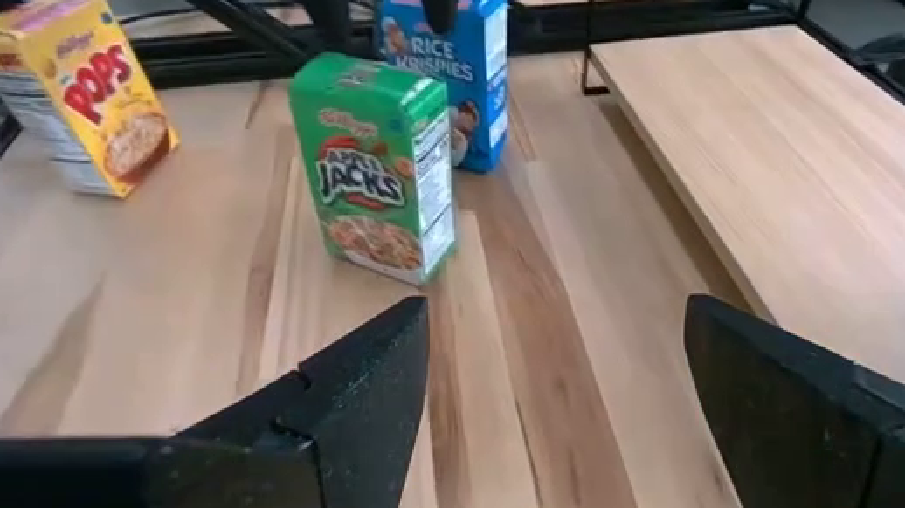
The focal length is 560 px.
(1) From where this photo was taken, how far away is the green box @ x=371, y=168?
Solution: 29.7 cm.
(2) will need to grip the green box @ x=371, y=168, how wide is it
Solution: 8.2 cm.
